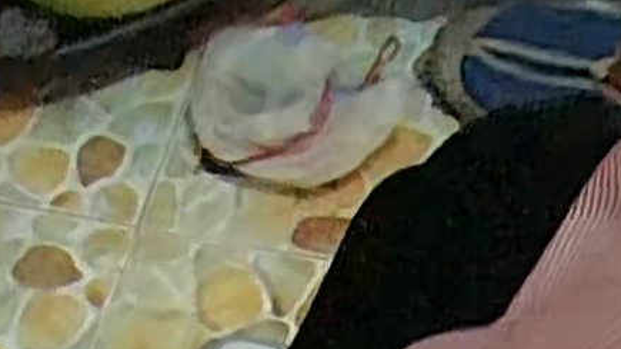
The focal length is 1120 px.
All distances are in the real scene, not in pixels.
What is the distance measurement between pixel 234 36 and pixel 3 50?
7.94 inches

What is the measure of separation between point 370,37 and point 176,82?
7.30 inches

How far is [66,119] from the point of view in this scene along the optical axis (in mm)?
999

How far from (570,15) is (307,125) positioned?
0.251m

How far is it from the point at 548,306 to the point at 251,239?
2.012 ft

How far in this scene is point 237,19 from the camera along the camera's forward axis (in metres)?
1.036

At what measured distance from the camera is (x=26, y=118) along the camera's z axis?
1024 mm

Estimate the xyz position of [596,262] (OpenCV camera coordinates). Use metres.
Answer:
(0.084, 0.026, 0.343)

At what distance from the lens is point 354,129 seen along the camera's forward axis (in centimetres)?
92.5

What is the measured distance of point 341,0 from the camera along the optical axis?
1.040 meters

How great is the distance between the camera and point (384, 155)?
939mm

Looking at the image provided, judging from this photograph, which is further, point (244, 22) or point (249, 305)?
point (244, 22)

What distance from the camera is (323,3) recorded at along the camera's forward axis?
104.7 cm

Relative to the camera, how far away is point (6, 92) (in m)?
0.996

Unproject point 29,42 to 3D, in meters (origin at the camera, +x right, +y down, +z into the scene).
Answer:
(-0.243, -0.115, 0.954)

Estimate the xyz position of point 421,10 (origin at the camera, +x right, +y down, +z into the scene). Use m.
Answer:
(0.097, -0.145, 1.025)

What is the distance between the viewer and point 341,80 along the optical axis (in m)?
0.965

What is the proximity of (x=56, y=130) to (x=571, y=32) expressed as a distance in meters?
0.454

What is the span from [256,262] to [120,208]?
13.2 centimetres
